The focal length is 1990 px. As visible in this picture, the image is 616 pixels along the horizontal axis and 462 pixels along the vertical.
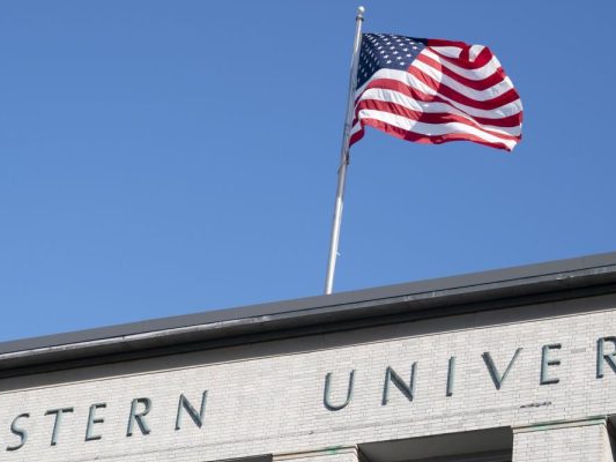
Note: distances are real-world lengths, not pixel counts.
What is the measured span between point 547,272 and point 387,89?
5306mm

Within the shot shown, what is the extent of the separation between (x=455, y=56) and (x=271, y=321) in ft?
18.1

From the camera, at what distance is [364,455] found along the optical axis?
83.1 feet

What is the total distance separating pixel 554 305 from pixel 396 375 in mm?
2186

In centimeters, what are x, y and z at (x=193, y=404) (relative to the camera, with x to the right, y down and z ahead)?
(-153, 232, 2648)

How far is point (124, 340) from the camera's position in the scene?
2703 centimetres

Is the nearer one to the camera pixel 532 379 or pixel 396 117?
pixel 532 379

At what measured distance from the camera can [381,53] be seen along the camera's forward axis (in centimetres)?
2999

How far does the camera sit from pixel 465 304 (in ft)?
84.0

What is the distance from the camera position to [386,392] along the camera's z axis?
25398mm

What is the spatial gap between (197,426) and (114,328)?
6.72 feet

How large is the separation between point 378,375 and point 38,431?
16.2 feet

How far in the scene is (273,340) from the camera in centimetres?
2654

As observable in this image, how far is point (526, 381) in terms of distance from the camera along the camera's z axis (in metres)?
24.7

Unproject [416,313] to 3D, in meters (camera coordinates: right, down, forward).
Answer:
(1.41, 1.07, 25.88)

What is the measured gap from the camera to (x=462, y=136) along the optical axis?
2881 cm

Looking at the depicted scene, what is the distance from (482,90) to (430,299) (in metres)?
4.62

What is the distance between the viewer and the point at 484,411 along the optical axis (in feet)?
80.8

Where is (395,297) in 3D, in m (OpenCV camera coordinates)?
(1.14, 0.86, 25.84)
